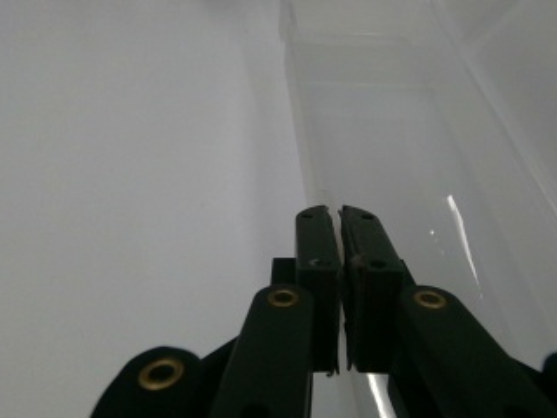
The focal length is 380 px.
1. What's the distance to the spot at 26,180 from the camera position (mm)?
177 mm
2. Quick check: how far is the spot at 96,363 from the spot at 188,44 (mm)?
168 mm
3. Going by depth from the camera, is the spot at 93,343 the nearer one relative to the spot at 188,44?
yes
